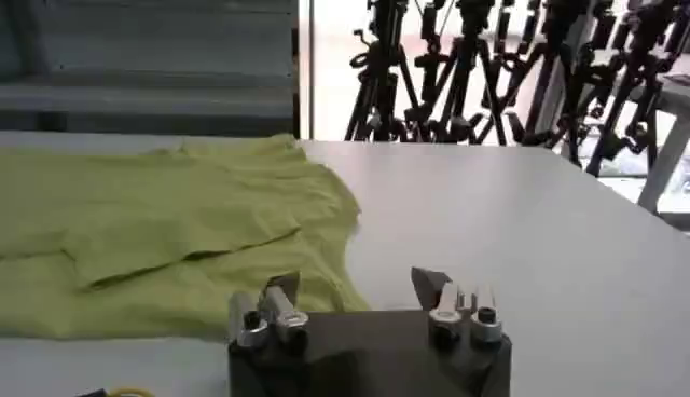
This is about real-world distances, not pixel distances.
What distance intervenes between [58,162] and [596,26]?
4.056 feet

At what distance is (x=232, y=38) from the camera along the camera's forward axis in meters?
1.214

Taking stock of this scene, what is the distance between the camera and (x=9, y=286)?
236 millimetres

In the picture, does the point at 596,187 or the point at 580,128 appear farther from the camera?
the point at 580,128

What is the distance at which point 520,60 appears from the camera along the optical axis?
1202 millimetres

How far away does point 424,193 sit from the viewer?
384mm

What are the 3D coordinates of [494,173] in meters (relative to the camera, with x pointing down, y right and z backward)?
(-0.040, 0.180, -0.443)

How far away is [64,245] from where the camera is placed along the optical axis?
27.7 centimetres

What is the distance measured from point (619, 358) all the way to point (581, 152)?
1312 millimetres

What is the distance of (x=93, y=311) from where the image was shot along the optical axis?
220 mm

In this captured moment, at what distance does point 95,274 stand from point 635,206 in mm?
504

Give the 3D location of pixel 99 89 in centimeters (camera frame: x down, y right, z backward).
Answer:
(-34.5, -74.0, -104.7)

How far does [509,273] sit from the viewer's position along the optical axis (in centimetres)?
27.0

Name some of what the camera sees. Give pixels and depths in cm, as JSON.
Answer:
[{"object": "shirt", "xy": [152, 231], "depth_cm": 29.7}]

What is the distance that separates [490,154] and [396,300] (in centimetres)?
34.0

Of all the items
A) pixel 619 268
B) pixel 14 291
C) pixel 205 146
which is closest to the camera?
pixel 14 291

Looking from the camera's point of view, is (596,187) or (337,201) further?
(596,187)

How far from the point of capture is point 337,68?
1300 millimetres
